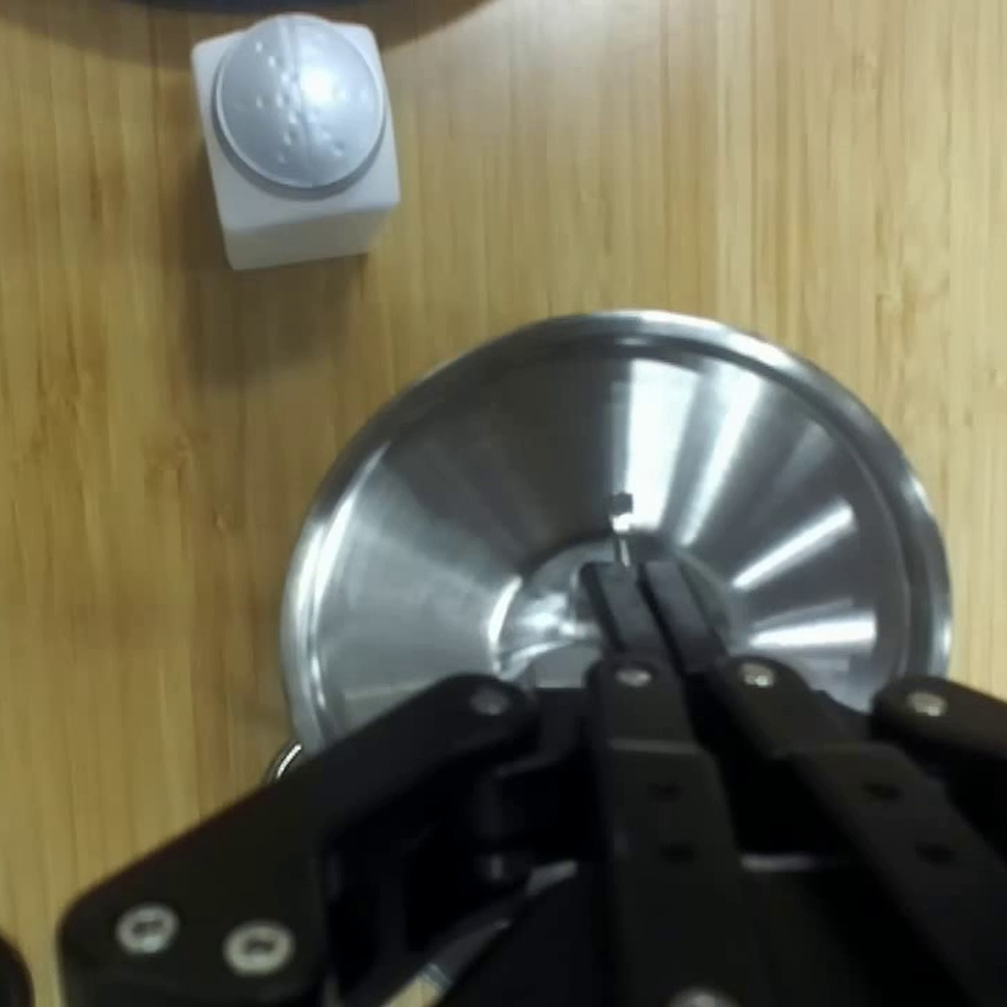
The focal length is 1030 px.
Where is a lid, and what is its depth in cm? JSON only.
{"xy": [634, 421], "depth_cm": 17.4}
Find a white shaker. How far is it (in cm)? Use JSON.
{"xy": [293, 95], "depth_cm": 18.6}
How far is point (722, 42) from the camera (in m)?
0.258
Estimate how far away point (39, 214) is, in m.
0.243
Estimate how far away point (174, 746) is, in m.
0.258
